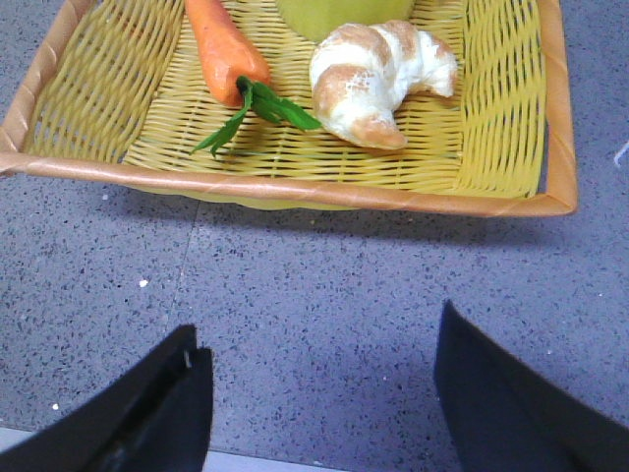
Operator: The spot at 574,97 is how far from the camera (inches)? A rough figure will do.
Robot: It's about 14 inches away.
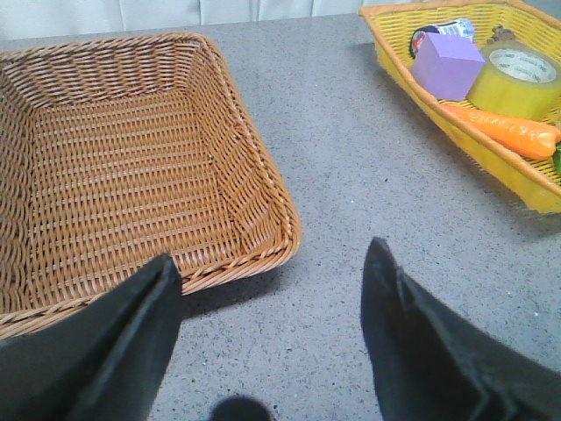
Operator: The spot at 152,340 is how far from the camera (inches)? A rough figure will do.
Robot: It's about 4 inches away.
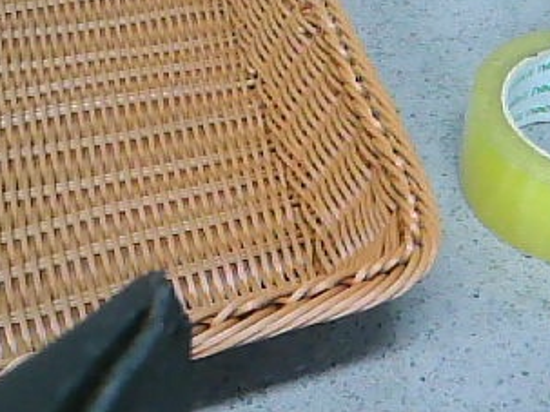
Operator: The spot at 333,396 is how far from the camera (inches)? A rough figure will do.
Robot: It's about 14 inches away.
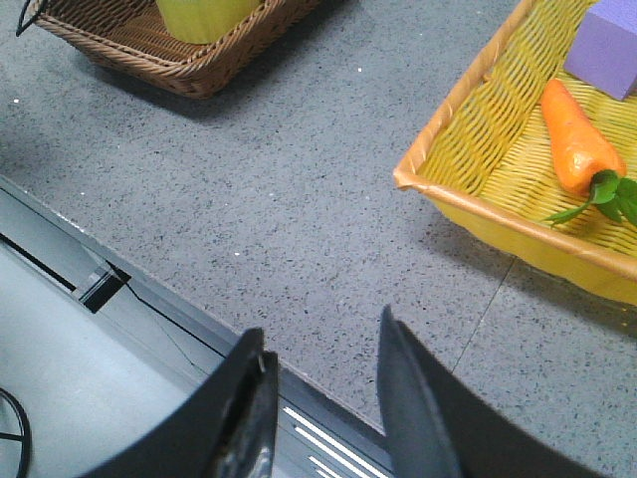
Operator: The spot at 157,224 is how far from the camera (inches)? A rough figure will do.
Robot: It's about 16 inches away.
